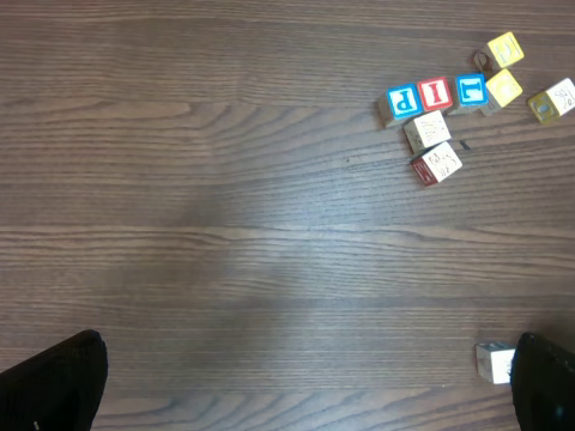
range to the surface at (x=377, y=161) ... 397 millimeters.
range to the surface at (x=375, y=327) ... 386 millimeters.
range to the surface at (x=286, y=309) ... 382 millimeters.
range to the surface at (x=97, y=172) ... 379 millimeters.
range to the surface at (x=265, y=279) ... 382 millimeters.
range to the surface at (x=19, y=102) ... 380 millimeters.
